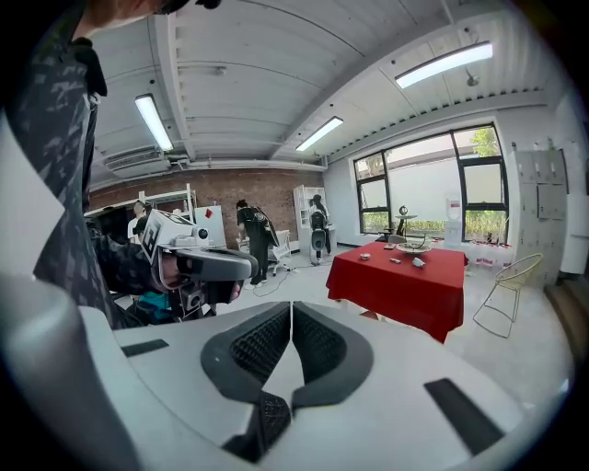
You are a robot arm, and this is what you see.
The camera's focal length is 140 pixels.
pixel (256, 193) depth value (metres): 3.632
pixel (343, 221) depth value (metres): 4.228
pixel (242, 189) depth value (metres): 3.452
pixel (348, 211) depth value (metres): 4.017
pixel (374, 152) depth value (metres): 3.117
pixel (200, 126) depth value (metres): 1.801
